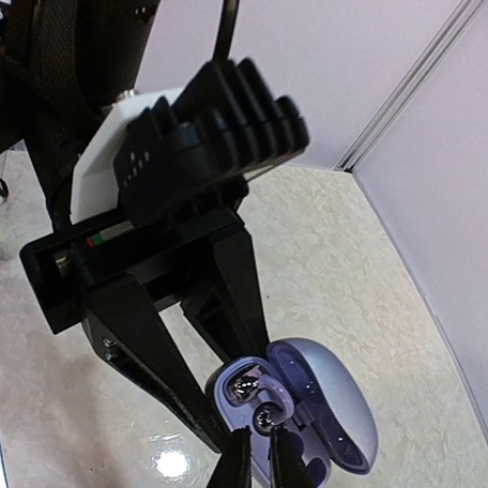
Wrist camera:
Want the lid at (319, 382) farther from the image centre? Push it from which side, right or left? Format: JSON Answer: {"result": "left"}
Would turning the camera left swing it away from or toward the lavender charging case at (333, 428)? Format: JSON Answer: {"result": "away from"}
From which side should air be blown at the lid at (319, 382) to move it away from the photo's middle, right or left? Format: JSON Answer: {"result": "left"}
